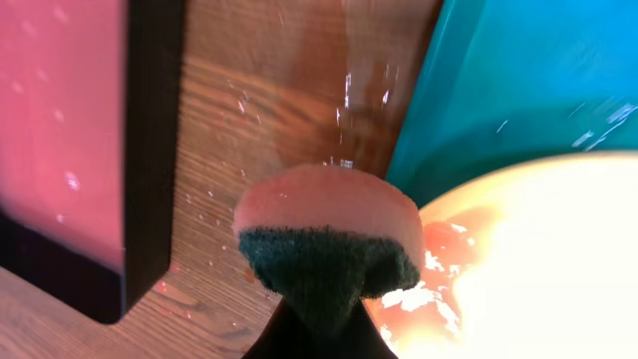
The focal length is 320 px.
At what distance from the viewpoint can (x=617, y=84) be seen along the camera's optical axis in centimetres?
11.6

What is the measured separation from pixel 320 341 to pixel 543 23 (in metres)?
0.134

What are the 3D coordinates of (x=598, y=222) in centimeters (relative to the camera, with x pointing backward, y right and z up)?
(-12.1, 10.5, -1.6)

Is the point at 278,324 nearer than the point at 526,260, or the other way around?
the point at 278,324

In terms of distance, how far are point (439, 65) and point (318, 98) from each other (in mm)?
57

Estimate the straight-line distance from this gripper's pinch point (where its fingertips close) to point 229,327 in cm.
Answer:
16.1

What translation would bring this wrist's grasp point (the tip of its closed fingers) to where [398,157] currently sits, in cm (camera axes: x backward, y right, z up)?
(-5.6, 3.7, 4.5)

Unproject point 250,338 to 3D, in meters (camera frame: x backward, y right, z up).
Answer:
(-0.222, -0.048, -0.109)

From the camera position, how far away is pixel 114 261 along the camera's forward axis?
24.1 centimetres

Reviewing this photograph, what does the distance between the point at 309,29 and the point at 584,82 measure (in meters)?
0.114

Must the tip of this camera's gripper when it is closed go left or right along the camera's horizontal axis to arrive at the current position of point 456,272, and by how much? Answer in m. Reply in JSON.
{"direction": "right", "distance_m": 0.061}

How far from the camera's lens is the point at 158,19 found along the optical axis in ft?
0.507

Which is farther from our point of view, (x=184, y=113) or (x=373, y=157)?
(x=184, y=113)

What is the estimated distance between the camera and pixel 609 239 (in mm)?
122

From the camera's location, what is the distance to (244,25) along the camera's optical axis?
0.162 metres

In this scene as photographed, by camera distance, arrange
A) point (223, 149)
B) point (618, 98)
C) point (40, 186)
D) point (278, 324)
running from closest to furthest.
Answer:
1. point (278, 324)
2. point (618, 98)
3. point (223, 149)
4. point (40, 186)

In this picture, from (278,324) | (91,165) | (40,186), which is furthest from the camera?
(40,186)

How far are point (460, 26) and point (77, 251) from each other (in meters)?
0.299

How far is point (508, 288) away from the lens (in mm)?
134

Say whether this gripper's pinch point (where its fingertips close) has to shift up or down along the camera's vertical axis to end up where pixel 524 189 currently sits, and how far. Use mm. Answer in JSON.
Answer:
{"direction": "up", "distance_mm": 30}

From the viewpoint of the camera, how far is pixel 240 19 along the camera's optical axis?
16.2cm

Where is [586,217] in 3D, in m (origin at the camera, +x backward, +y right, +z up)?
(-0.121, 0.101, -0.014)

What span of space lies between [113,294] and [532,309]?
0.823 feet

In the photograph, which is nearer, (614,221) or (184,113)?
(614,221)

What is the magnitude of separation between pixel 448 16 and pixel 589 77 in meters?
0.056

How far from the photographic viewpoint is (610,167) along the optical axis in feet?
0.394

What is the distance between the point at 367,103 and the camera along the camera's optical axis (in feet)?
0.498
